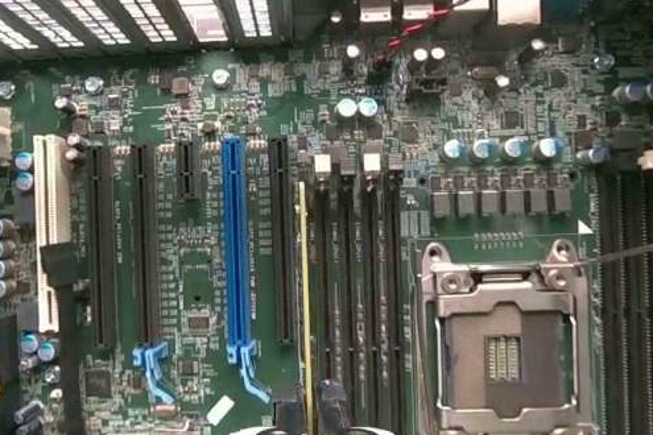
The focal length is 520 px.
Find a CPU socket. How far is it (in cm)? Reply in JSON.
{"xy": [503, 352], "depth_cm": 22.7}
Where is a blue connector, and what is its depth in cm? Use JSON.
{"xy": [232, 248], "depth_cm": 22.5}
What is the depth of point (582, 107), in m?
0.23
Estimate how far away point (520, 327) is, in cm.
22.6
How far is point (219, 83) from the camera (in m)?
0.23
